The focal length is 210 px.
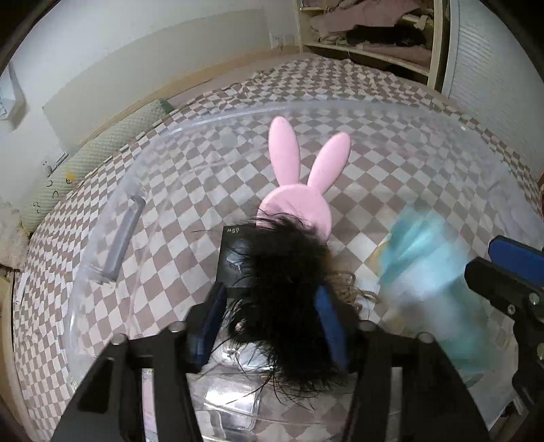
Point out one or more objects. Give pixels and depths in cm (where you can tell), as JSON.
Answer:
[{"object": "pack", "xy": [425, 258]}, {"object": "clear plastic bin", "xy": [204, 122]}, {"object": "green bolster", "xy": [85, 170]}, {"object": "black card", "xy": [235, 262], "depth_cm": 27.1}]

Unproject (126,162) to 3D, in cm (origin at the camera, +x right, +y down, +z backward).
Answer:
(-47.9, -23.7, -55.1)

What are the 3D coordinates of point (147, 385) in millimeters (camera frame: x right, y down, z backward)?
(-183, 227, -207)

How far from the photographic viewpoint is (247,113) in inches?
6.96

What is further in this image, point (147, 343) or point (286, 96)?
point (286, 96)

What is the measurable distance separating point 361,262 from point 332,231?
0.067m

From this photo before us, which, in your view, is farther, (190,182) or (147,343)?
(190,182)

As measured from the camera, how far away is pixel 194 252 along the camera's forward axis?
13.29 inches

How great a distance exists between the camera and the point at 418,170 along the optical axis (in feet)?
1.172

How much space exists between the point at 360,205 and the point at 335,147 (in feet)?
0.610

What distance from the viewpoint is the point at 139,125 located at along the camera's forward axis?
62.9 cm

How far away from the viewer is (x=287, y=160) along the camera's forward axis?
0.183 m

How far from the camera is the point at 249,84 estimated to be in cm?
68.1

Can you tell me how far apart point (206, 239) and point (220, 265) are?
0.296ft

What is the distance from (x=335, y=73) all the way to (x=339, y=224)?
773mm

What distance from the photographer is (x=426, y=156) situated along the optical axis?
37.5 cm

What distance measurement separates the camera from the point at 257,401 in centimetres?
20.0

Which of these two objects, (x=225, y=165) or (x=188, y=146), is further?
(x=188, y=146)
